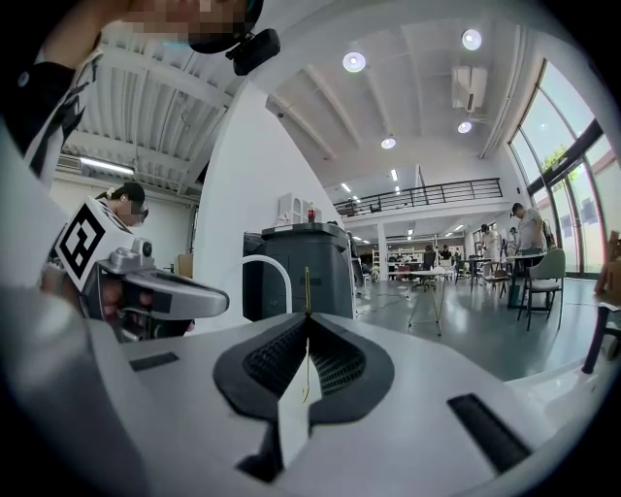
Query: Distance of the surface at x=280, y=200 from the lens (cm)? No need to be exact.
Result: 231 cm.
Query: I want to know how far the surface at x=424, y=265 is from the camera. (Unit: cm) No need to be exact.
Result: 303 cm.
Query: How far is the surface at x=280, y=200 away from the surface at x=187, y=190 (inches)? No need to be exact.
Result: 97 in.
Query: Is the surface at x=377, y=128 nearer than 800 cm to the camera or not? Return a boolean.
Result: True
